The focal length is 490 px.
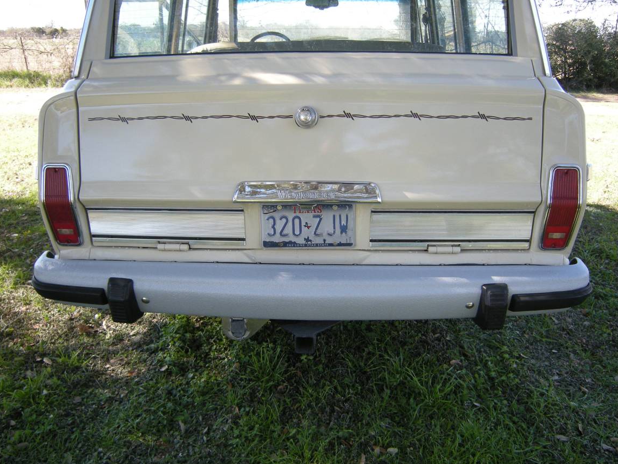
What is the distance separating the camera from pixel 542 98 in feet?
7.14

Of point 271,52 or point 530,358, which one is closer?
point 271,52

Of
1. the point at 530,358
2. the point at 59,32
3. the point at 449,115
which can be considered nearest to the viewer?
the point at 449,115

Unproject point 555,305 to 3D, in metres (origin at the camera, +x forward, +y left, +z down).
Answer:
(2.22, -1.12, 0.33)

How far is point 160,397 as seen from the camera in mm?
2652

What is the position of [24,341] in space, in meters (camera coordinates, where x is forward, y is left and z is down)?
(3.10, 1.79, 0.68)

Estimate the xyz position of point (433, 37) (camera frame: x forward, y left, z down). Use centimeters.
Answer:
(274, -70, -109)

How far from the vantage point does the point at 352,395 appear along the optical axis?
2.65 metres

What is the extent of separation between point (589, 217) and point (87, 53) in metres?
4.78

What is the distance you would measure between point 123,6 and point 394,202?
172cm

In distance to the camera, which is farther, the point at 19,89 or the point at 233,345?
the point at 19,89

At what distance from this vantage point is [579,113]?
218 centimetres

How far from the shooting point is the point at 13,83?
517 inches

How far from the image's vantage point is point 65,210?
2.27 m

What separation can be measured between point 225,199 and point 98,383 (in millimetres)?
1405

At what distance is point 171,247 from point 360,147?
3.24 feet

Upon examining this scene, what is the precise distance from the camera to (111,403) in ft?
8.57

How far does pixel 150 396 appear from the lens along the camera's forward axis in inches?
105

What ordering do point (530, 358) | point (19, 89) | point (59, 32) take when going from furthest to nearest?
1. point (59, 32)
2. point (19, 89)
3. point (530, 358)

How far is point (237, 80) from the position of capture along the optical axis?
2.21 meters

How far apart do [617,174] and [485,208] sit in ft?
18.0

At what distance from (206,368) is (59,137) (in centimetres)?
149

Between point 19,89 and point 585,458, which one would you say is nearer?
point 585,458
